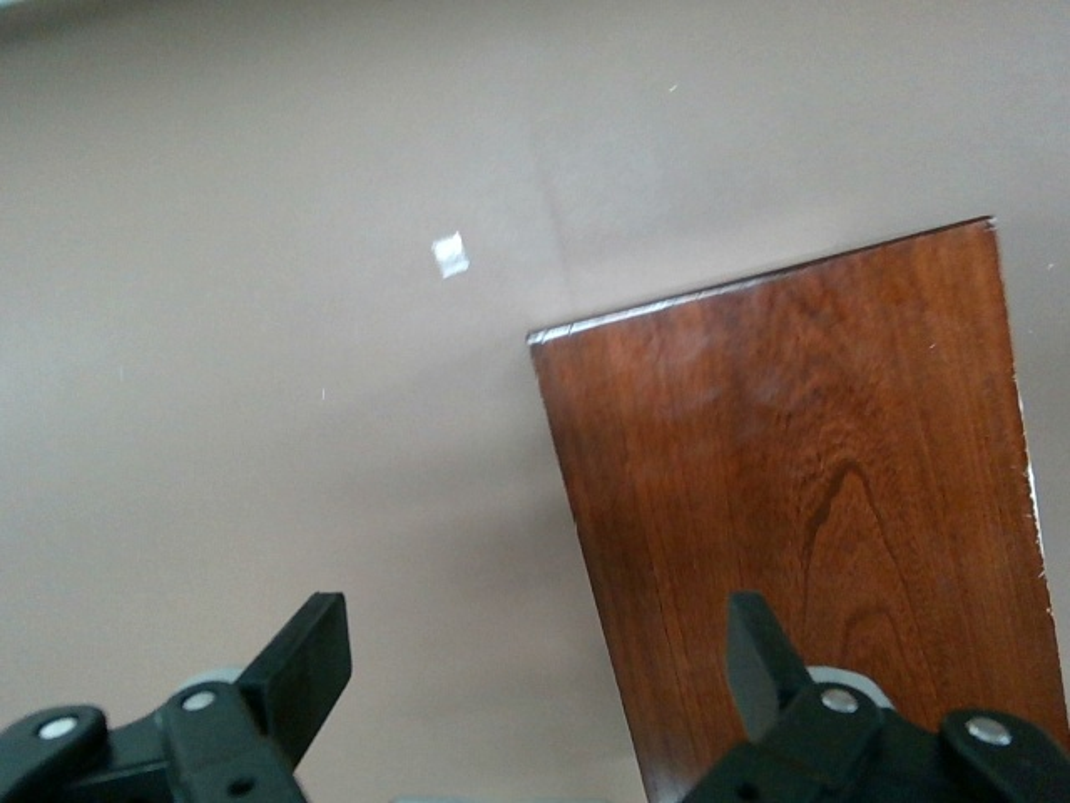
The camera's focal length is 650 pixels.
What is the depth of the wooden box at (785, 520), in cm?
36.5
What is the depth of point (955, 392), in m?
0.353
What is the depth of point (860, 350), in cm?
35.0
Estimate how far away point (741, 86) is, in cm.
52.5
